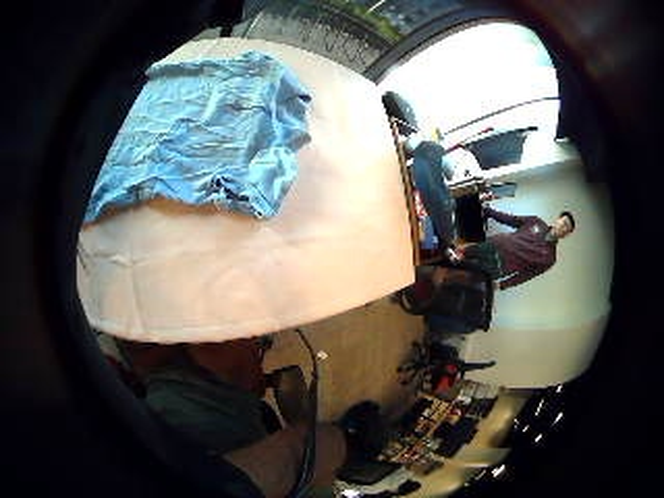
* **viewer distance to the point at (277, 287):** 24.8 centimeters
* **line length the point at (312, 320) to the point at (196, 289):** 20.2 centimeters
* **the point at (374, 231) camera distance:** 39.5 centimeters
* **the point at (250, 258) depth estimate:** 23.0 centimeters
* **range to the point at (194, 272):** 17.7 centimeters
